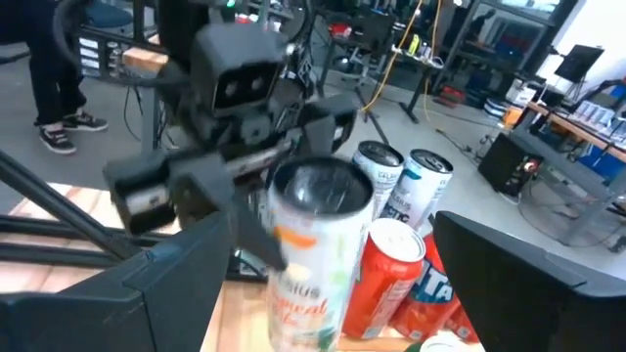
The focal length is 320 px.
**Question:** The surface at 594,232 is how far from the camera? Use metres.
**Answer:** 2.86 m

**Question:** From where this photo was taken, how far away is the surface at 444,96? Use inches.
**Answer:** 202 in

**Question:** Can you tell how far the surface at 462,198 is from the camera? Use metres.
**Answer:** 2.85 m

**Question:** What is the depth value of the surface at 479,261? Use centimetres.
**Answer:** 8 cm

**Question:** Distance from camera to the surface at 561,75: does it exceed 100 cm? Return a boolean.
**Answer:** True

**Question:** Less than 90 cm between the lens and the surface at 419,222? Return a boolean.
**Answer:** True

